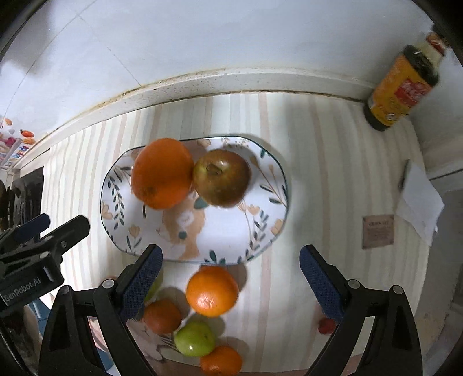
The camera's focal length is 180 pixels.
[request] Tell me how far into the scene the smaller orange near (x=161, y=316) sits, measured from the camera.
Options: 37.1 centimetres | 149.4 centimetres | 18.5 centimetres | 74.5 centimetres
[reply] 18.5 centimetres
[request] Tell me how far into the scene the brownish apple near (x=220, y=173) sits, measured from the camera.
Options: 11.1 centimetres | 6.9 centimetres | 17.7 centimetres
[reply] 17.7 centimetres
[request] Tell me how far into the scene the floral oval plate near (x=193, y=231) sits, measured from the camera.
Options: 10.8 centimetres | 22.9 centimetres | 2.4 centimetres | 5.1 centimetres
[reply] 22.9 centimetres
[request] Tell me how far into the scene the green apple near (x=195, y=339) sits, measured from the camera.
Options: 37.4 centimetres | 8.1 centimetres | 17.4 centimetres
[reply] 17.4 centimetres
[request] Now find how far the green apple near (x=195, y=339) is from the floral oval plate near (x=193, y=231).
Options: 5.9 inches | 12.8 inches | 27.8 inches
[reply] 5.9 inches
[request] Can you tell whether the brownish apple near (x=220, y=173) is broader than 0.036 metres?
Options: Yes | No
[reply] Yes
